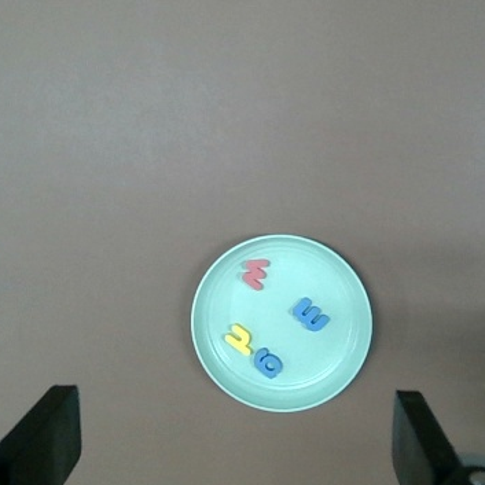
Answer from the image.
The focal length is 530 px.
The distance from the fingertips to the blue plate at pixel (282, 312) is 44.4 centimetres.
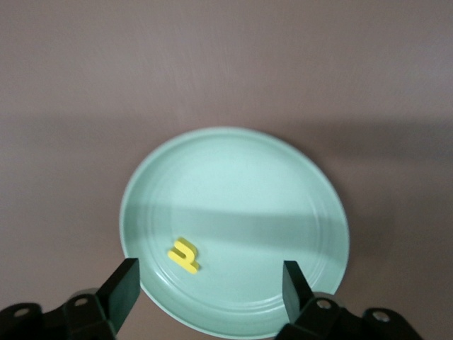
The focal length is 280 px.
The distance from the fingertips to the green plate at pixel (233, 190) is 9.7 centimetres.
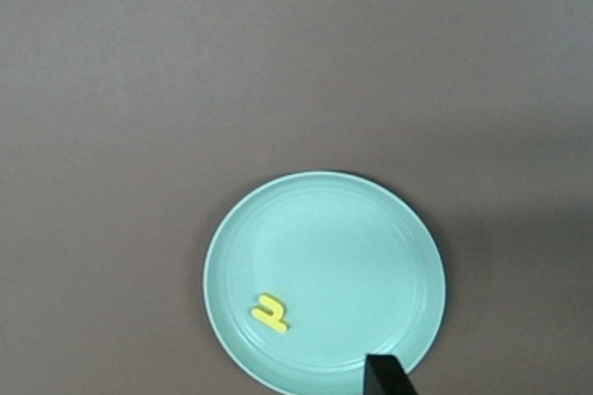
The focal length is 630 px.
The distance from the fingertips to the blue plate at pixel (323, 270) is 38.9 centimetres.
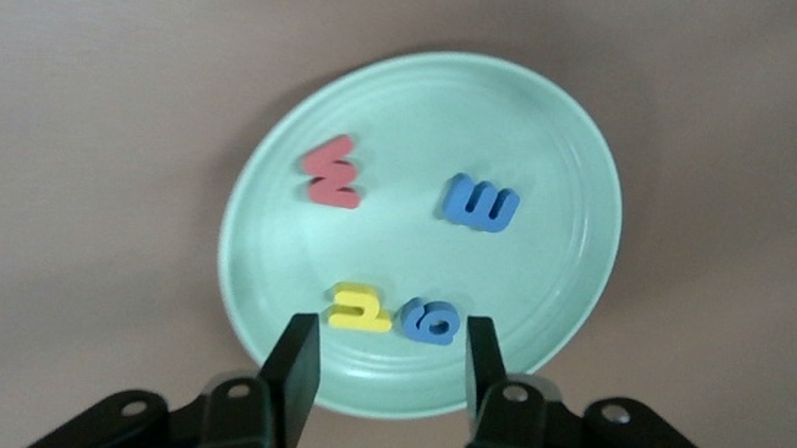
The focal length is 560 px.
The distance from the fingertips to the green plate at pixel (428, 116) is 13.3 centimetres.
